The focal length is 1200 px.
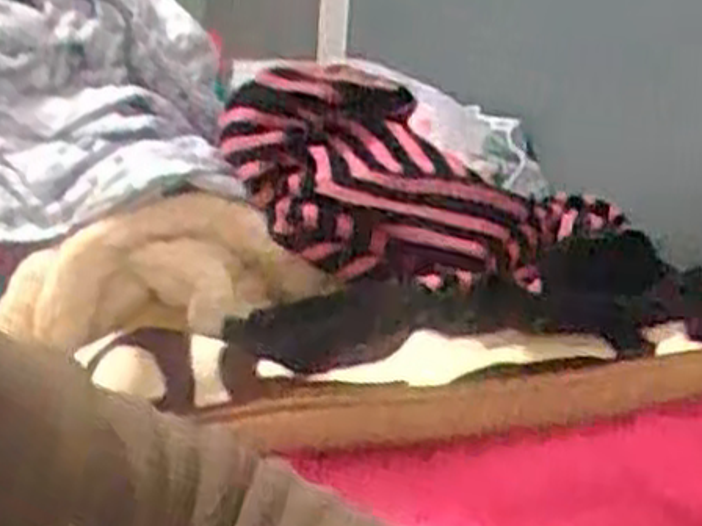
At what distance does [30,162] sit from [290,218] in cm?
14.8

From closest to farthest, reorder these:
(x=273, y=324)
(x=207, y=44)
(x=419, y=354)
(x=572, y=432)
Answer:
(x=572, y=432) → (x=419, y=354) → (x=273, y=324) → (x=207, y=44)

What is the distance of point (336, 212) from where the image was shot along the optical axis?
1.948ft

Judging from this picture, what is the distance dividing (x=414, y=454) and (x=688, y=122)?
1.183 feet

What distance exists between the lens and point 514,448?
0.470 metres

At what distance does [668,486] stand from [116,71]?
38.3cm

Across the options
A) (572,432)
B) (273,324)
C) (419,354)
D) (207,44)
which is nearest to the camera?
(572,432)

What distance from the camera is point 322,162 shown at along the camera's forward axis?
1.980ft

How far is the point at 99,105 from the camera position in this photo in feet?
2.136

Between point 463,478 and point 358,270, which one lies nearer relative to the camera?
point 463,478

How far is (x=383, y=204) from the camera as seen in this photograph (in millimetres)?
591

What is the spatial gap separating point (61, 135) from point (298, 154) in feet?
0.433

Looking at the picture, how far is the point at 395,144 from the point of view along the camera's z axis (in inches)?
24.70

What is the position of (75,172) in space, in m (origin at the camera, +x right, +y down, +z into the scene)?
(-0.144, -0.047, 0.628)

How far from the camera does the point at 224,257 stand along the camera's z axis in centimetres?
60.4

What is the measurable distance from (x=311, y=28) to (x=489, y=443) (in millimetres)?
1000

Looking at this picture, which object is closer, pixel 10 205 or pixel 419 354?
pixel 419 354

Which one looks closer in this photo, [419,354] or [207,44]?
[419,354]

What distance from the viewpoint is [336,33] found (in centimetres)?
129.2

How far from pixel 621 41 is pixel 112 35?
0.284m

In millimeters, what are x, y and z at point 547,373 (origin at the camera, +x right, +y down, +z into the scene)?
(80, 45, 483)

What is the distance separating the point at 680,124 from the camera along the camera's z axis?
0.745 meters

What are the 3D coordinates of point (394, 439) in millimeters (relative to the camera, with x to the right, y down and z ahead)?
(17, 71, 479)
